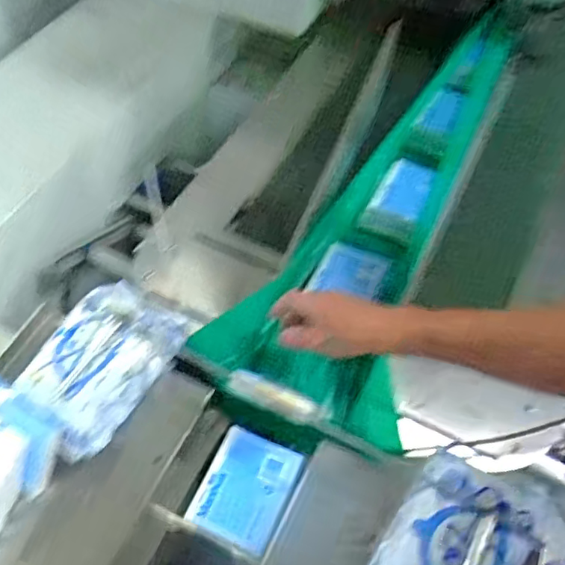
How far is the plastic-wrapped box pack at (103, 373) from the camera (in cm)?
64.3
